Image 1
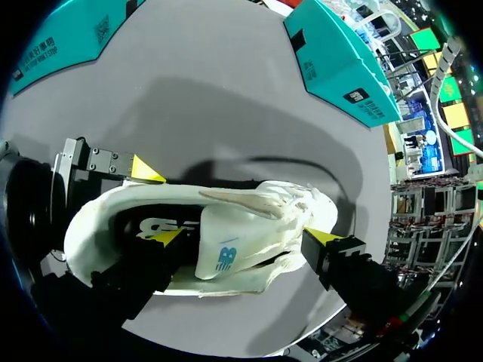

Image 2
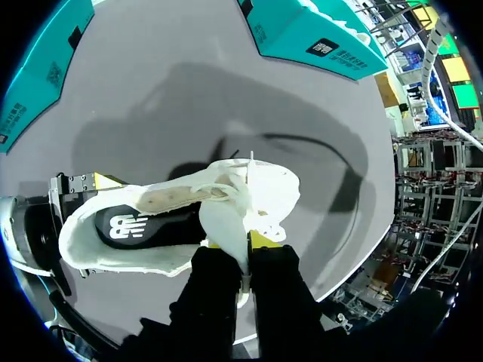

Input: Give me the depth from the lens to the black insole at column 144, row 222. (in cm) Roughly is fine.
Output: 15
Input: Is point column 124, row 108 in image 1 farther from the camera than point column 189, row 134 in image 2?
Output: no
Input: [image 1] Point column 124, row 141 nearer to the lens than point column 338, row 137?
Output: yes
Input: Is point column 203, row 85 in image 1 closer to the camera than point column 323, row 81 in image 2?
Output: yes
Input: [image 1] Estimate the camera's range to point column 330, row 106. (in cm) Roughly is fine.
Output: 32
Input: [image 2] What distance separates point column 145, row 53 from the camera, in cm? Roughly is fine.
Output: 17
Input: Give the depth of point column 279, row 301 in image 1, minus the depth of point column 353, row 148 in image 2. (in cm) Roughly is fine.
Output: -12
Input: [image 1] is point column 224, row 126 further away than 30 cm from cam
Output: no
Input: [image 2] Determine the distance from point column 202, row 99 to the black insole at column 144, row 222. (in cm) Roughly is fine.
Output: 18
